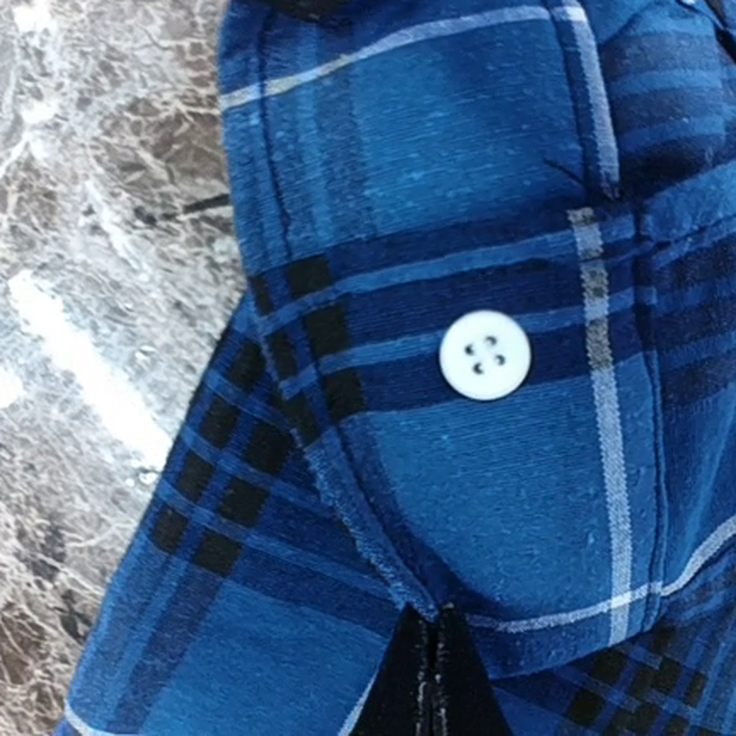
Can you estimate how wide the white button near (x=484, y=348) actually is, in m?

About 0.013 meters.

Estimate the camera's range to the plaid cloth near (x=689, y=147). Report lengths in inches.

Approximately 3.4 inches.

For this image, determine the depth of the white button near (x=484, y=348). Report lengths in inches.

3.3 inches from the camera.

